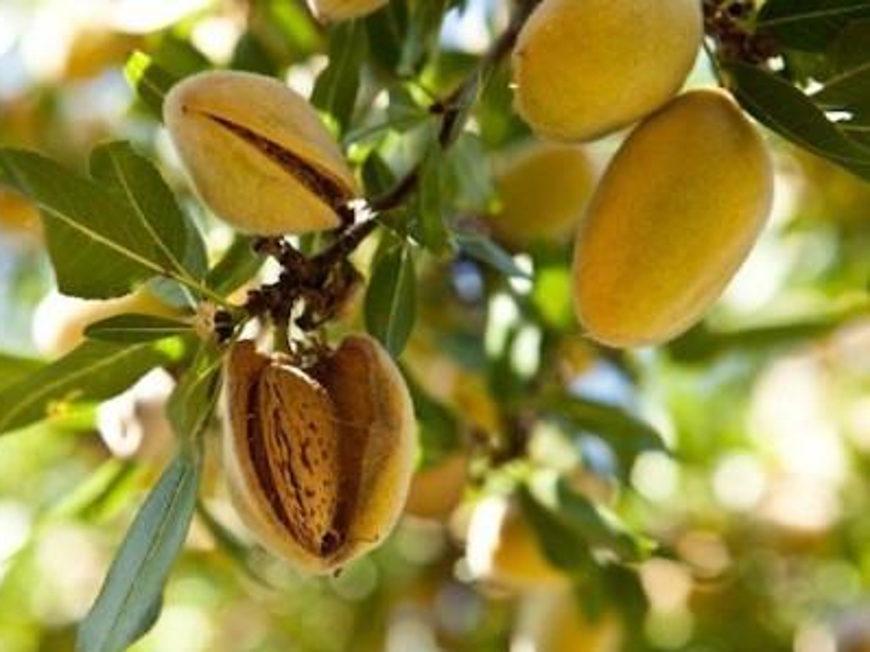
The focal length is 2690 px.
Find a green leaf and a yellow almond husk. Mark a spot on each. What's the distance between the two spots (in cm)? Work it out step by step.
Green leaf: pixel (71, 215), depth ≈ 42.0 cm
Yellow almond husk: pixel (672, 219), depth ≈ 40.3 cm
Difference across the image ≈ 9.2 cm
Depth difference = 42.0 - 40.3 = 1.7 cm
Distance = sqrt(difference across the image^2 + depth difference^2) = sqrt(9.2^2 + 1.7^2) = 9.4 cm
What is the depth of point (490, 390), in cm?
54.1
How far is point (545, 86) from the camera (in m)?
0.402
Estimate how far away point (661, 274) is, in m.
0.405
